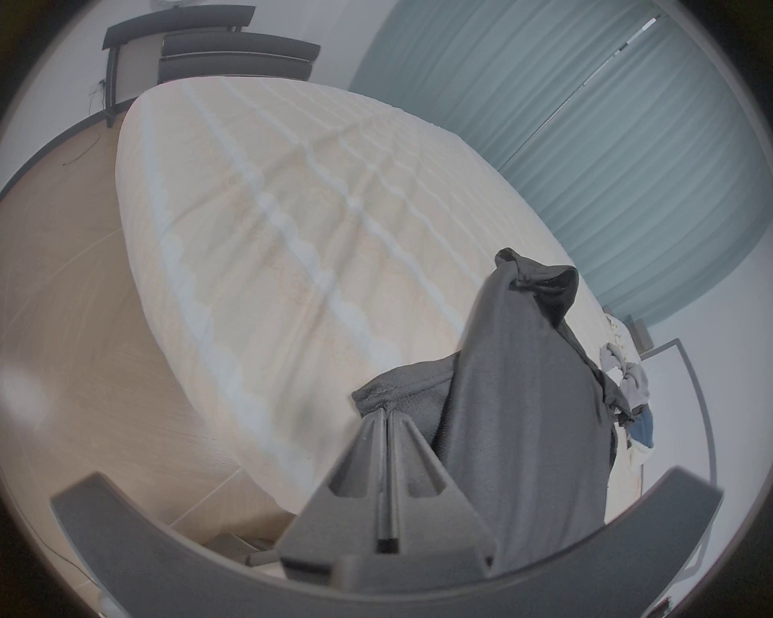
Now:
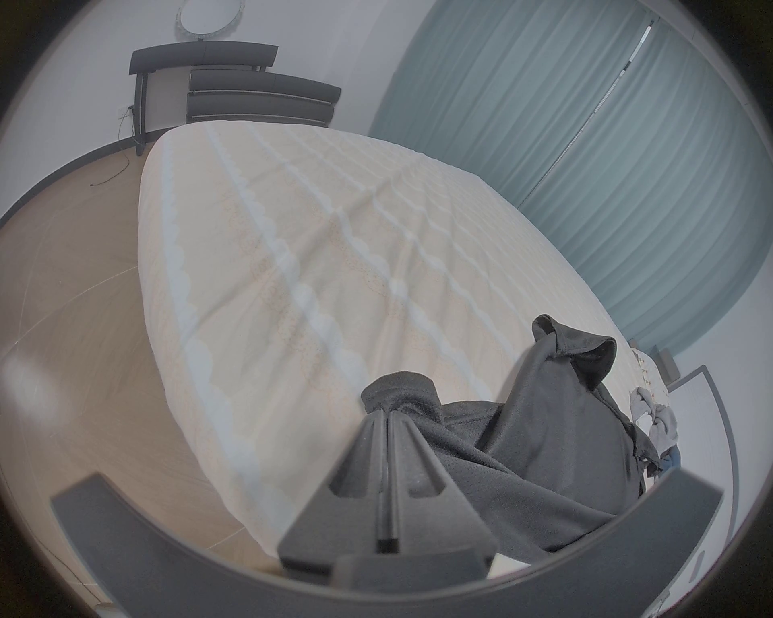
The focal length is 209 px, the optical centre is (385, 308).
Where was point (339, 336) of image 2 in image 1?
[295, 229]
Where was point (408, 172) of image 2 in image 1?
[379, 121]
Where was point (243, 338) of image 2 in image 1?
[211, 229]
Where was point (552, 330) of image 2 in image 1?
[513, 259]
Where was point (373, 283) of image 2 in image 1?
[331, 196]
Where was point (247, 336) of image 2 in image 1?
[214, 227]
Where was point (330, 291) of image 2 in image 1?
[291, 198]
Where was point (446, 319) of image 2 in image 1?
[400, 231]
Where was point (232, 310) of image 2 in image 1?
[203, 210]
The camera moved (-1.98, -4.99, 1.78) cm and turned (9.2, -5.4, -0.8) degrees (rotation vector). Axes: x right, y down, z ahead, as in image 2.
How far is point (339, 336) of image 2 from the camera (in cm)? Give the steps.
In image 1: (295, 229)
Lens distortion: too large to triangulate
Depth by eye: about 12.7 cm
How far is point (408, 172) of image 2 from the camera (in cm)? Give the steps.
In image 1: (379, 121)
Lens distortion: too large to triangulate
Depth by eye: about 40.4 cm
